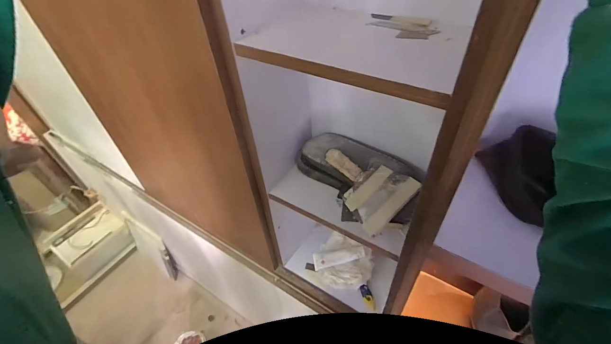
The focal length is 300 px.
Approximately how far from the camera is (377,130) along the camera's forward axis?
2.171 feet

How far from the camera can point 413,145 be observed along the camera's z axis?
61.3 cm

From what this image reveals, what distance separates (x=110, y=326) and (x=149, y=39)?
165.4 cm

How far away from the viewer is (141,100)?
74.9 centimetres

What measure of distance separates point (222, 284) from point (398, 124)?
116.1 cm

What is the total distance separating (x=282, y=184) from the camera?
97.5 cm

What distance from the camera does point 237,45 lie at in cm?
46.1

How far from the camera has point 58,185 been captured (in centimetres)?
229.2

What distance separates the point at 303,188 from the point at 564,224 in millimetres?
753

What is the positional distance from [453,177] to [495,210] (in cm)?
21.8

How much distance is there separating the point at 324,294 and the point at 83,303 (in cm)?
143.8

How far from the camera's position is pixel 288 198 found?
0.97 meters

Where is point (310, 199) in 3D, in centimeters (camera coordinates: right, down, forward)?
(1.7, 8.7, 96.1)

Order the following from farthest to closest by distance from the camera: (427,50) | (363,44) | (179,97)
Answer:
1. (179,97)
2. (363,44)
3. (427,50)

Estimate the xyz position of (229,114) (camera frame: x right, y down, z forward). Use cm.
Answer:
(-13.8, -10.5, 54.8)

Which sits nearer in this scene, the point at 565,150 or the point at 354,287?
the point at 565,150

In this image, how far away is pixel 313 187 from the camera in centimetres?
95.5

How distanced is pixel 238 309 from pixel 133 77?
121.2cm

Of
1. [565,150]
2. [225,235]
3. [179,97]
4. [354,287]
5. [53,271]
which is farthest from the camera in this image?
[53,271]

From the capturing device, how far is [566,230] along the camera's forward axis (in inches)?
9.46

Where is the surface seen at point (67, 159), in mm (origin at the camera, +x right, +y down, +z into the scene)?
(-1385, -70, 1745)

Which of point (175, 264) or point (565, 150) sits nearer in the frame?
point (565, 150)

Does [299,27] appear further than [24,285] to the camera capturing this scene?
Yes
